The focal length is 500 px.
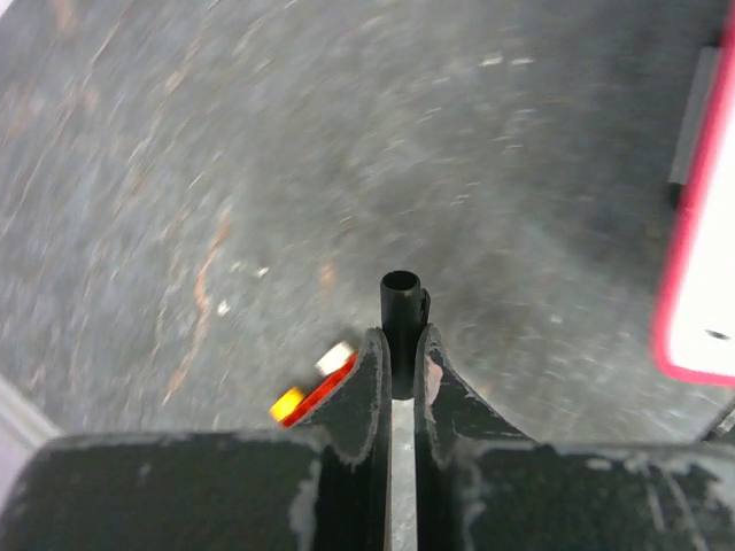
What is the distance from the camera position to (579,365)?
410 mm

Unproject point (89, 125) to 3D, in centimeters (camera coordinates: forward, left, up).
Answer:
(46.0, 24.4, 13.2)

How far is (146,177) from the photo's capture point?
0.45 meters

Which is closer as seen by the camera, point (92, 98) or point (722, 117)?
point (722, 117)

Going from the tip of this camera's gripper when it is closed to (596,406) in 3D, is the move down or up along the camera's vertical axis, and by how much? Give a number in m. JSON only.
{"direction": "down", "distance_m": 0.094}

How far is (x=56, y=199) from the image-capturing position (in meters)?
0.47

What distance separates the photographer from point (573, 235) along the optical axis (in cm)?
40.8

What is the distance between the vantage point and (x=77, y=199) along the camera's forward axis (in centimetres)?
46.2

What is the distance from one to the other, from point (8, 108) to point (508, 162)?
44.4cm

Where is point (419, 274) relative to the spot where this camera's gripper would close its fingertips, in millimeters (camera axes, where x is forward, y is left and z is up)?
(277, -34, 20)

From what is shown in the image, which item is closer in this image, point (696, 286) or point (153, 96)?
point (696, 286)

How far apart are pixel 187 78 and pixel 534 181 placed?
31.4 centimetres

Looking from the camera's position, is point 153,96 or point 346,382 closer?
point 346,382

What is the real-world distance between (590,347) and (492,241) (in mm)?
124

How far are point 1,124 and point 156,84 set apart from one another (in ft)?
0.48

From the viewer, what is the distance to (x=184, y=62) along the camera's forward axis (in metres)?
0.45

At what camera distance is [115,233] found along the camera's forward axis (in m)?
0.46

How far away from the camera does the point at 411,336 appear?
13.5 cm

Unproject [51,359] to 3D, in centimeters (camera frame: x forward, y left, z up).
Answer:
(46.8, 28.1, -7.6)

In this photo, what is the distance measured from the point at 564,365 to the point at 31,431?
478mm

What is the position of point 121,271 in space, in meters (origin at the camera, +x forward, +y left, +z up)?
(0.459, 0.216, 0.004)

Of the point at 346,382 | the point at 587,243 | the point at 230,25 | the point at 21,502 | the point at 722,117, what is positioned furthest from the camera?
the point at 230,25

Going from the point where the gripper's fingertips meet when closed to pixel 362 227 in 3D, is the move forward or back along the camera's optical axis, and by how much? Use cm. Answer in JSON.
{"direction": "forward", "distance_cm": 28.2}

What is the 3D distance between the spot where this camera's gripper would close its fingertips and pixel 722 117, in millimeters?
171

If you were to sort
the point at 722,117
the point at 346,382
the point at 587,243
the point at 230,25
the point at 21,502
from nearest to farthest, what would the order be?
the point at 21,502 → the point at 346,382 → the point at 722,117 → the point at 587,243 → the point at 230,25

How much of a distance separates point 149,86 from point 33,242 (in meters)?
0.17

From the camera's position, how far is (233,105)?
0.44m
